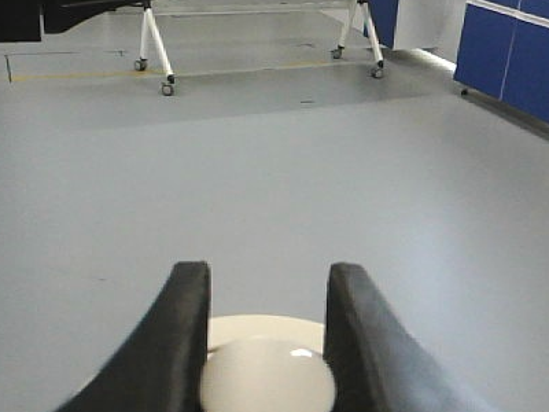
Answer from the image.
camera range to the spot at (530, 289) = 203.5 cm
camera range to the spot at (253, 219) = 231.1 cm
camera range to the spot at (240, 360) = 10.4 cm
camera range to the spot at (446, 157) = 292.2 cm
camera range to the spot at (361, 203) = 246.9 cm
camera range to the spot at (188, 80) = 366.6 cm
